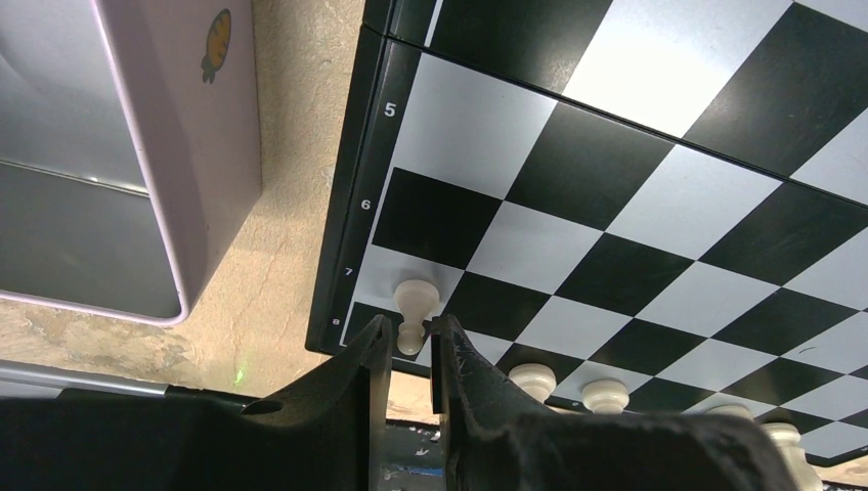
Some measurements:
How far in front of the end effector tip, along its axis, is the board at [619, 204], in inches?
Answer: 0.3 in
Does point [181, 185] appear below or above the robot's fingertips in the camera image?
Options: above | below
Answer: above
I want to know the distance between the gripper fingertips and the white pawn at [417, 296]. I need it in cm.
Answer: 1.0 cm
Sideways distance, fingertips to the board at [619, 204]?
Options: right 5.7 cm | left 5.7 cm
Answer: right 5.7 cm
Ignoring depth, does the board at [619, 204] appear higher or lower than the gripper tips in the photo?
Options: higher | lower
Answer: higher
